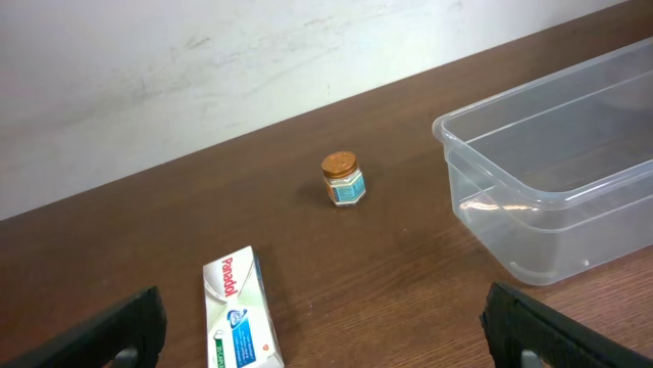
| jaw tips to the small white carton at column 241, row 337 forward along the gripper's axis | 10.1 centimetres |
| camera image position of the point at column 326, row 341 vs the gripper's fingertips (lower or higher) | lower |
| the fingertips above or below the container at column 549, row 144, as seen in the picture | below |
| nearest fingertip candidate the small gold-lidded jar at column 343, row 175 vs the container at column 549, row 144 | the small gold-lidded jar |
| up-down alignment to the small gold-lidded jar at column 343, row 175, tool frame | 7.7 centimetres down |
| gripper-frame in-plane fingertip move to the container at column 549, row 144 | 22.2 centimetres right; 3.7 centimetres down |
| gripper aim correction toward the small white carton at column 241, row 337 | 6.4 centimetres left; 14.0 centimetres down |
